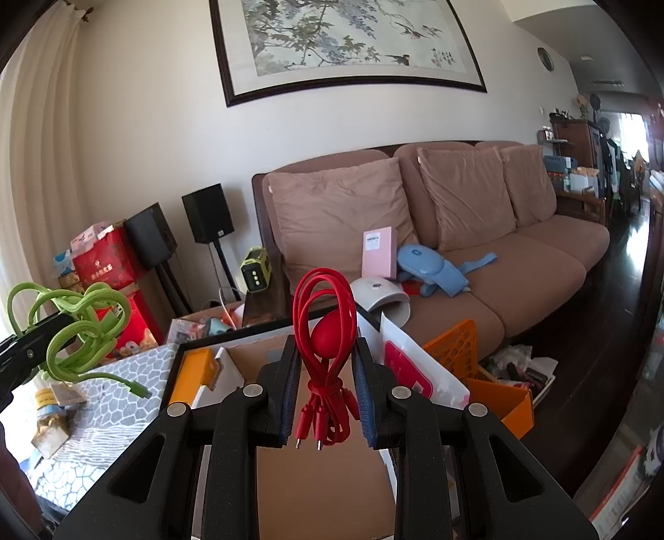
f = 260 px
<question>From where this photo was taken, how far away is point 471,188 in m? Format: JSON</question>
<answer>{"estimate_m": 1.03}</answer>
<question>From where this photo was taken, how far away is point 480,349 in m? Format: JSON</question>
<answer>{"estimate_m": 0.61}</answer>
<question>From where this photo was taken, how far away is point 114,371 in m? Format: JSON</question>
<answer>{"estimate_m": 0.40}</answer>
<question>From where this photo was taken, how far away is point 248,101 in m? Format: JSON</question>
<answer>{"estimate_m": 0.98}</answer>
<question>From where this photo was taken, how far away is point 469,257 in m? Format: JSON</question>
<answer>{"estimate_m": 0.93}</answer>
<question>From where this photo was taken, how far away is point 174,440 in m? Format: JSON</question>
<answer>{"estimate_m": 0.05}</answer>
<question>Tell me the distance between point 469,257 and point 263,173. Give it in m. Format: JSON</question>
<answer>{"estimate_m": 0.99}</answer>
